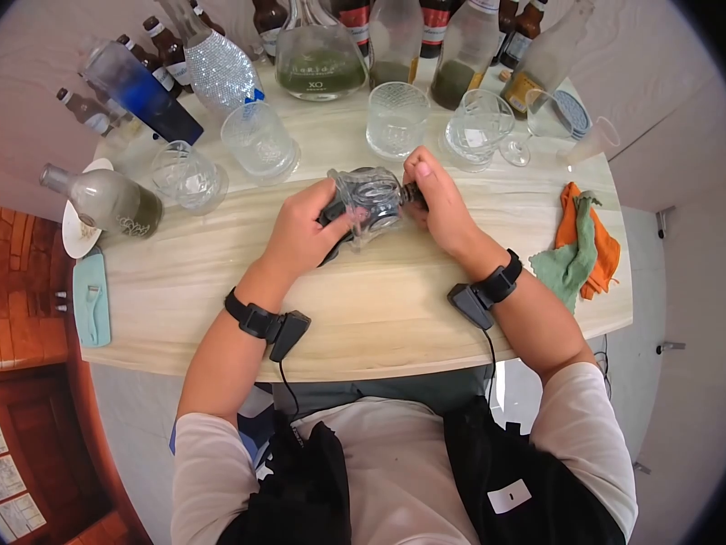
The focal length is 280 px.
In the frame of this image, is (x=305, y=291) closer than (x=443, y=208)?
No

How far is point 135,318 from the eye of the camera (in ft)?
1.214

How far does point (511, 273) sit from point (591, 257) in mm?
185

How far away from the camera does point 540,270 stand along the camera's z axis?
37.0cm

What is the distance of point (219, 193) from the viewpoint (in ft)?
1.245

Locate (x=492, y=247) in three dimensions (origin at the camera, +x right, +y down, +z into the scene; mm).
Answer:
(163, -31, 325)

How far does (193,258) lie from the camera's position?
1.263 feet

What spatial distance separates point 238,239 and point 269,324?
0.148 meters

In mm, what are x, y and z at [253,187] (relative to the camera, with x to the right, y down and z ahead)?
(-167, -132, 393)

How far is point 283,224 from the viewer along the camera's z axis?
294 millimetres

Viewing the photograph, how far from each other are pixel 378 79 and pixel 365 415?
1.788ft

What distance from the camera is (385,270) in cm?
37.7

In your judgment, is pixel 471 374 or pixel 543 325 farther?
pixel 471 374

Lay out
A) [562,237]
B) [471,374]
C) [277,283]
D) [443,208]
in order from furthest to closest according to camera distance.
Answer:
[471,374] → [562,237] → [277,283] → [443,208]

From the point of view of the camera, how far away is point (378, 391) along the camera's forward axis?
0.479m

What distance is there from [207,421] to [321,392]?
0.247m

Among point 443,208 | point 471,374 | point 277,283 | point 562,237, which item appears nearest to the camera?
point 443,208

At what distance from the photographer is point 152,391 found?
3.283 feet

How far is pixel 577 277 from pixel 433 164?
0.299 metres

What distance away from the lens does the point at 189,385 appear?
296mm

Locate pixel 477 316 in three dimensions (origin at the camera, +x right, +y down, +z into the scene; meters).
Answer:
(0.146, 0.055, 0.334)

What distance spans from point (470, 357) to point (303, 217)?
0.291 m
